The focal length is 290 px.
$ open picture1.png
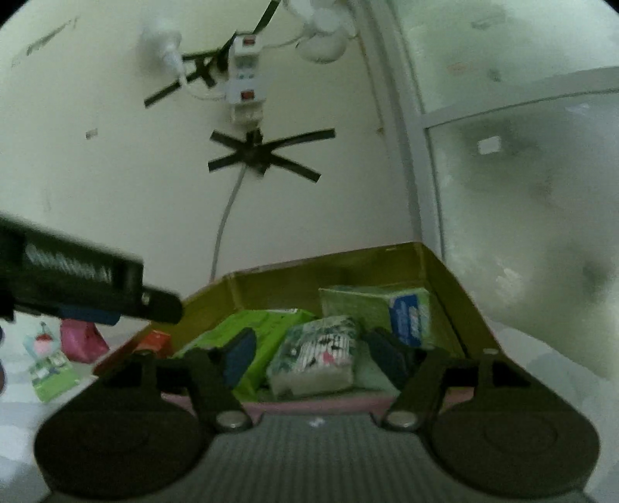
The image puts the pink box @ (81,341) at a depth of three hundred twenty-seven millimetres.
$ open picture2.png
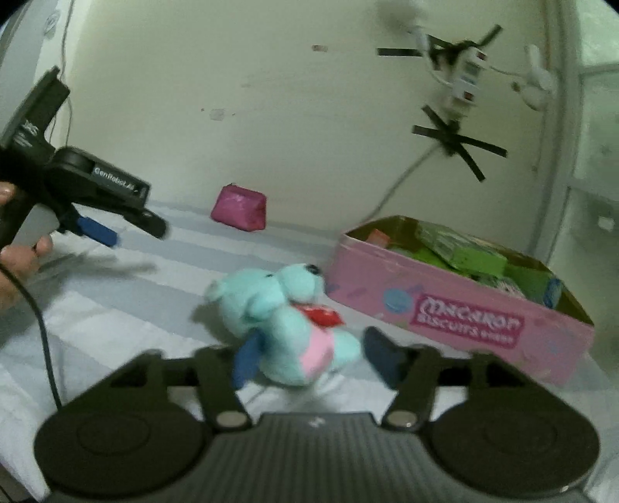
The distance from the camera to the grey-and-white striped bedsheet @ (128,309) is two hundred sixteen millimetres.
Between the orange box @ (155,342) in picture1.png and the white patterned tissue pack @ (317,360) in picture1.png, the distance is one hundred sixty-two millimetres.
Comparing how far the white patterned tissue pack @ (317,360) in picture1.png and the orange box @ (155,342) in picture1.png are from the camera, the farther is the orange box.
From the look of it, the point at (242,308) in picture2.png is one hundred seventy-two millimetres from the camera.
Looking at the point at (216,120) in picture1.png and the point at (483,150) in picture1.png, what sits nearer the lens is the point at (483,150) in picture1.png.
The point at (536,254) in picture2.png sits four hundred ninety-seven millimetres from the camera.
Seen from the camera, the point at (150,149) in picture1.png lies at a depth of four hundred two millimetres.
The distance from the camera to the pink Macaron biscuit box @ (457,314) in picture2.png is two hundred thirty-nine millimetres.
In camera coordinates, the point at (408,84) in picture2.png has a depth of four hundred sixty-eight millimetres.
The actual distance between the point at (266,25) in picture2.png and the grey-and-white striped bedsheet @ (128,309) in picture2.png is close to five hundred eighty-five millimetres.
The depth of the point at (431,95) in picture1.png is three hundred sixty-six millimetres.
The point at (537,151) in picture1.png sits two hundred twenty-eight millimetres from the camera.
